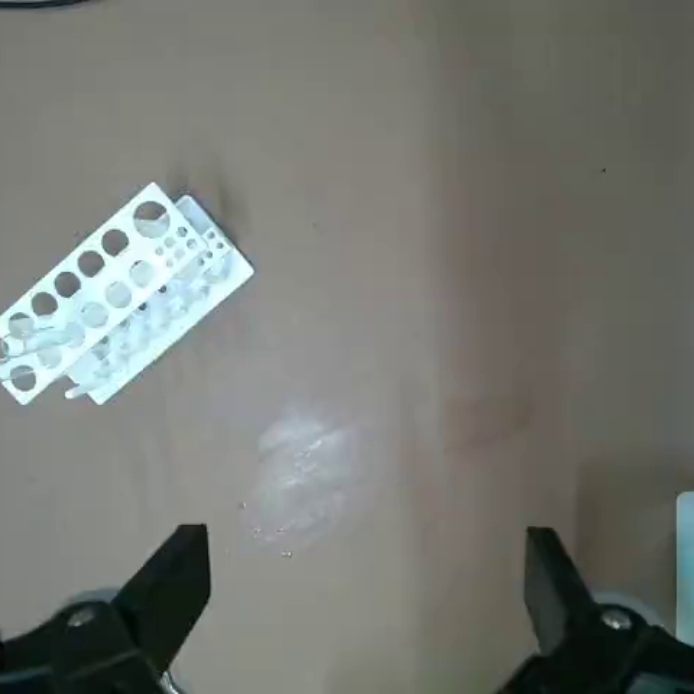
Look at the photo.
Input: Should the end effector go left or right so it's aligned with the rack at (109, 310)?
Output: Going by the photo, left.
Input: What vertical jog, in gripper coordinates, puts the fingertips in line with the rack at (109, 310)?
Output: It's 4.8 centimetres up in the gripper's frame.
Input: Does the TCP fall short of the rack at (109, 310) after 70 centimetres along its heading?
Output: No
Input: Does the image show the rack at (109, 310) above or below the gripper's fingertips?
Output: In the image, the rack at (109, 310) is above the gripper's fingertips.
